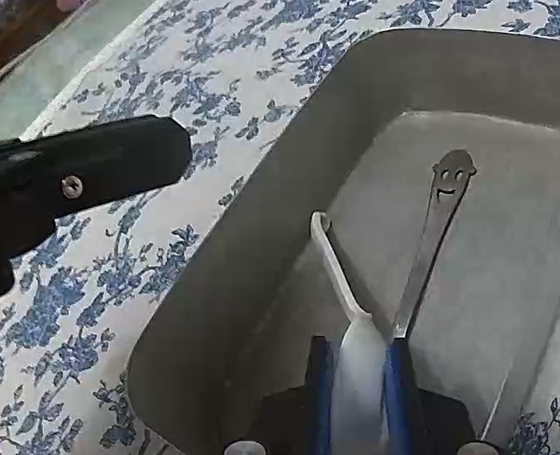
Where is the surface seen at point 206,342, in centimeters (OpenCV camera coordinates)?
(-3.0, 4.6, 20.4)

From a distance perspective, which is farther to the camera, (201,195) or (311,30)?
(311,30)

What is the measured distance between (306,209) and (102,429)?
14.7cm

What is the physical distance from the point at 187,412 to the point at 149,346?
0.033m

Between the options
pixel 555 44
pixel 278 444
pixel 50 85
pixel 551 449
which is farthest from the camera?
pixel 50 85

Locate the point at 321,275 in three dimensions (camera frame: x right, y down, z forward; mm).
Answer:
(18, 22, 231)

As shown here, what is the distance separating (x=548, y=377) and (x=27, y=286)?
321 millimetres

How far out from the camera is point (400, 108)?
27.0 centimetres

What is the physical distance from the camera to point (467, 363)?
7.01 inches

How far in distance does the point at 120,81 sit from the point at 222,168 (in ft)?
0.729

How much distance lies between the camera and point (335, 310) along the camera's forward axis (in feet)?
0.711

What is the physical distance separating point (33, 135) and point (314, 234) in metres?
0.383

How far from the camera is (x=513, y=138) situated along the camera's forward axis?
231mm

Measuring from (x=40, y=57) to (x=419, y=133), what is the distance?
2.100ft

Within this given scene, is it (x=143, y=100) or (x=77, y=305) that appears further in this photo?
(x=143, y=100)

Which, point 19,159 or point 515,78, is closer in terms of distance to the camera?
point 19,159

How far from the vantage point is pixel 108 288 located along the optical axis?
0.292m

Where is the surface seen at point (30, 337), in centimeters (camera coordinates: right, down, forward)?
(-16.0, 6.8, 29.7)

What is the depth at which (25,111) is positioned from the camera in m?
0.563

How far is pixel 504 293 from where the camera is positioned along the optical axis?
0.188 m

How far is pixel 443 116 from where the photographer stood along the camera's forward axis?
259 mm

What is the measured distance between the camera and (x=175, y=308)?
18.8 cm

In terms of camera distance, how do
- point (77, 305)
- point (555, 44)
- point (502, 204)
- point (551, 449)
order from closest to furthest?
point (551, 449)
point (555, 44)
point (502, 204)
point (77, 305)
